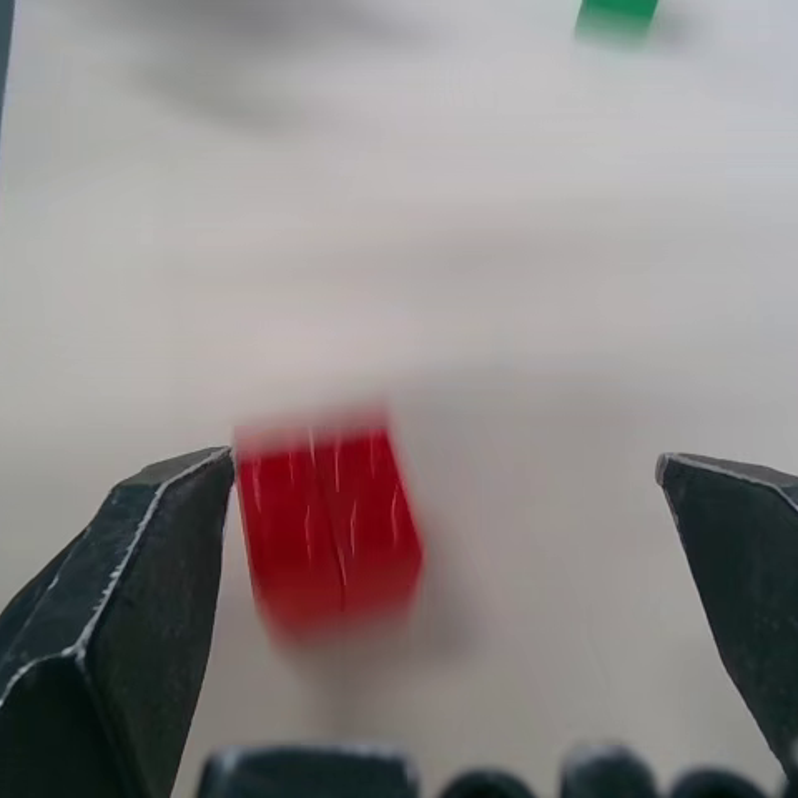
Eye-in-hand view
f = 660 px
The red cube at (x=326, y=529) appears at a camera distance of 12.1 centimetres.
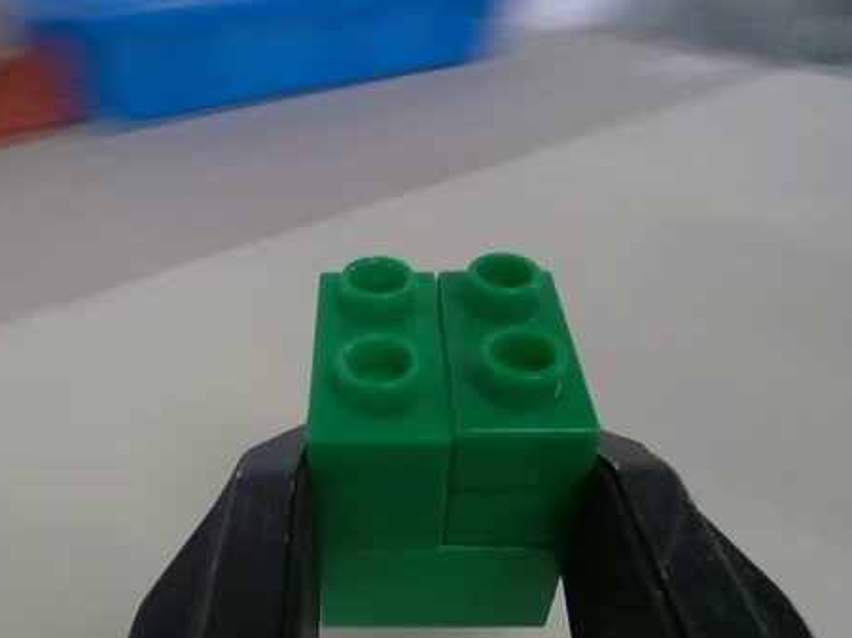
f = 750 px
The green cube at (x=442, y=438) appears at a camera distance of 8.0 centimetres.
